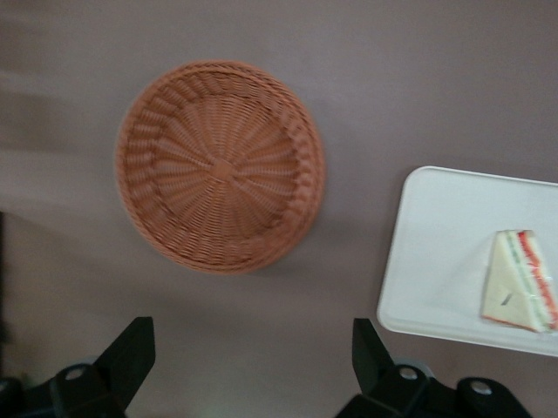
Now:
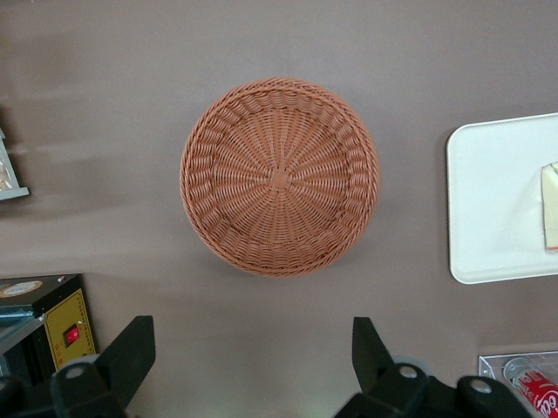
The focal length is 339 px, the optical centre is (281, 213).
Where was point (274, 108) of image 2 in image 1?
[235, 94]
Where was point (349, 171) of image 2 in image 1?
[296, 180]
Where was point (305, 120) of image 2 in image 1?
[265, 116]
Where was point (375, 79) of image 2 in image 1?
[348, 93]
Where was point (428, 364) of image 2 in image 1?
[332, 400]
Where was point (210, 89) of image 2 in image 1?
[177, 57]
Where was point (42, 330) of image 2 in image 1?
out of view
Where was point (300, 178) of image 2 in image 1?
[245, 175]
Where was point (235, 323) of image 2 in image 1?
[147, 305]
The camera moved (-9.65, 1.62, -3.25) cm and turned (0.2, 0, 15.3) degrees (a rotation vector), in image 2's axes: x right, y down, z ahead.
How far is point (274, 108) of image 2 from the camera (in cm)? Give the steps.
Same point in image 1: (235, 94)
Lens distortion: small
With the camera's turn undone = (235, 94) rotated by (-0.2, 0, -15.3) degrees = (205, 112)
Disparity in x = 205 - 274 = -69 px
Pixels from centre = 205 - 281 = -76 px
Depth = (focal length * move right - pixels from centre * move ahead) / disparity = (339 * (-9.65) - (-76) * (-3.25)) / (-69) = (-3271.35 - 247) / (-69) = -3518.35 / (-69) = 51.0 cm
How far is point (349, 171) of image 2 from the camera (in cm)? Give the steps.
Same point in image 1: (296, 180)
Lens distortion: small
With the camera's turn undone = (296, 180) rotated by (-0.2, 0, -15.3) degrees = (287, 178)
Disparity in x = 287 - 349 = -62 px
Pixels from centre = 287 - 281 = 6 px
Depth = (focal length * move right - pixels from centre * move ahead) / disparity = (339 * (-9.65) - 6 * (-3.25)) / (-62) = (-3271.35 - (-19.5)) / (-62) = -3251.85 / (-62) = 52.4 cm
